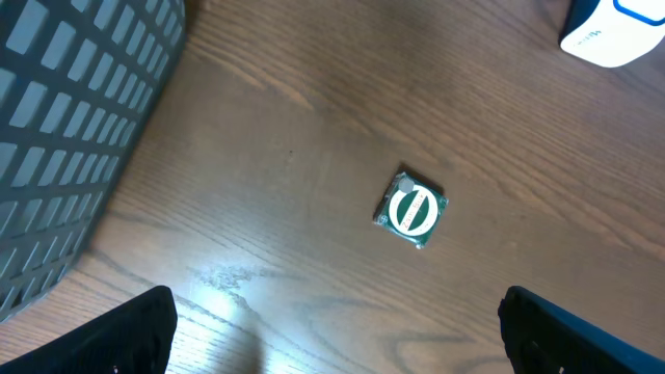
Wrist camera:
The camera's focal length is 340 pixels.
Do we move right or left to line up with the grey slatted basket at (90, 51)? Left.
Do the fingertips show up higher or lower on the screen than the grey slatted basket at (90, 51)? Lower.
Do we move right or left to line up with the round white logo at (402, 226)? Right.
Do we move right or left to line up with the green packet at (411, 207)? Right.
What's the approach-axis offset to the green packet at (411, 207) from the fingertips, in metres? About 0.259m.
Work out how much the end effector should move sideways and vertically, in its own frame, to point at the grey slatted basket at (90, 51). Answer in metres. Left by 0.154m, then up by 0.057m.
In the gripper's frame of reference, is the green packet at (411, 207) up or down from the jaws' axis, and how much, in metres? Down by 0.113m.
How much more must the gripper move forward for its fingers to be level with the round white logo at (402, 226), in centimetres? About 24.8cm.
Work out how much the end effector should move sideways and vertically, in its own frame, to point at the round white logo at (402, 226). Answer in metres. Right by 0.075m, then down by 0.132m.
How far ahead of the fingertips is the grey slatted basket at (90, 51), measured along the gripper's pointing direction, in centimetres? About 15.6cm.
